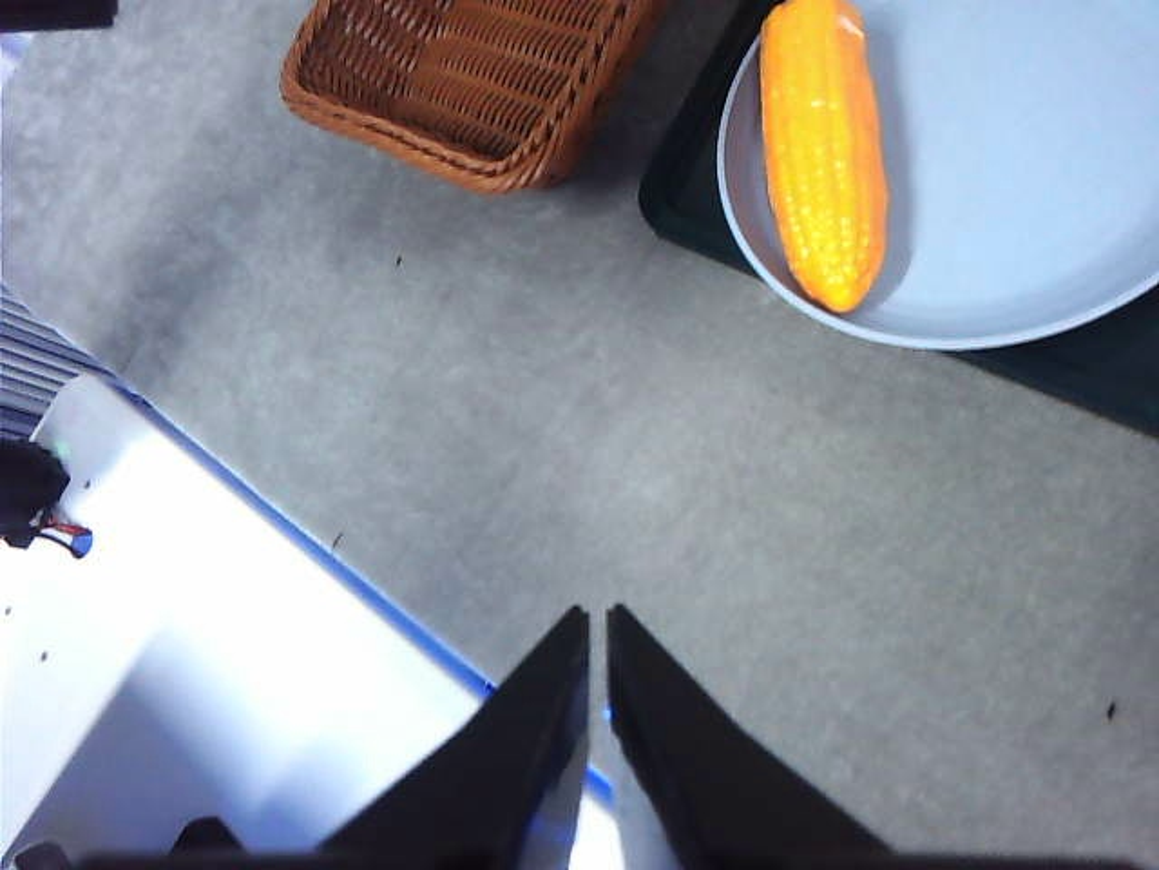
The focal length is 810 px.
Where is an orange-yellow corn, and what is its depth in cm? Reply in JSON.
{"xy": [819, 104], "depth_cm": 32.5}
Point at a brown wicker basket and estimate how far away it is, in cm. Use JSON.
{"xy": [484, 91], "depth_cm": 44.9}
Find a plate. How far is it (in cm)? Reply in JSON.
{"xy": [1020, 107], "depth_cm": 33.6}
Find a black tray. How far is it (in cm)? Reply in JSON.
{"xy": [1100, 367], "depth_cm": 30.0}
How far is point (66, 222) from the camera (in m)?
0.59
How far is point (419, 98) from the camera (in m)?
0.47
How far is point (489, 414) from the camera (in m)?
0.41
